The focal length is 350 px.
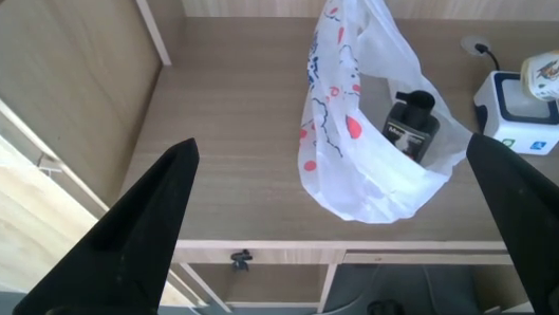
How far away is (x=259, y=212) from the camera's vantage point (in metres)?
0.482

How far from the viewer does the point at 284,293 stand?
1.001 m

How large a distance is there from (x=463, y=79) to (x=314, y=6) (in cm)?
31.7

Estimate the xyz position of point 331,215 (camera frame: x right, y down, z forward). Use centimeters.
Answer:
(6.9, 7.8, 47.6)

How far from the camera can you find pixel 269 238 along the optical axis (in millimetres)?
460

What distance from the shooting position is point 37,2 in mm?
382

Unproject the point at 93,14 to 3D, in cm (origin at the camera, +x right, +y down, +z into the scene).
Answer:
(-23.9, -18.4, 47.0)

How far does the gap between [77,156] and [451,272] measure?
3.673 feet

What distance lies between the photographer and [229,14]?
0.731m

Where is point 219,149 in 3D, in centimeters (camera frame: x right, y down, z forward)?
(-9.2, -1.1, 54.6)

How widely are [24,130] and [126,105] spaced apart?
189mm

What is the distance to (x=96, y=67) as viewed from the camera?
484mm

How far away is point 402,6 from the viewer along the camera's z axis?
70.0 centimetres

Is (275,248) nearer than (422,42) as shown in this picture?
Yes

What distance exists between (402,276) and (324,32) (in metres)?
0.892

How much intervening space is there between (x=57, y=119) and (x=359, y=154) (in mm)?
351

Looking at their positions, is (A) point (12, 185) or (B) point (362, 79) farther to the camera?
(B) point (362, 79)

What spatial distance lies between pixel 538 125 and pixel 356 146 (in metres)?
0.289

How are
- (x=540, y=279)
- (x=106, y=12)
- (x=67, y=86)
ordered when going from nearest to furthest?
1. (x=540, y=279)
2. (x=67, y=86)
3. (x=106, y=12)

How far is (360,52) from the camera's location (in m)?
0.589

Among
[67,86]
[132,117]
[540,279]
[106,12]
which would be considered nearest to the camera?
[540,279]

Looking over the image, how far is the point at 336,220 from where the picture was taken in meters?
0.471

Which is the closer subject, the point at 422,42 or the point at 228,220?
the point at 228,220
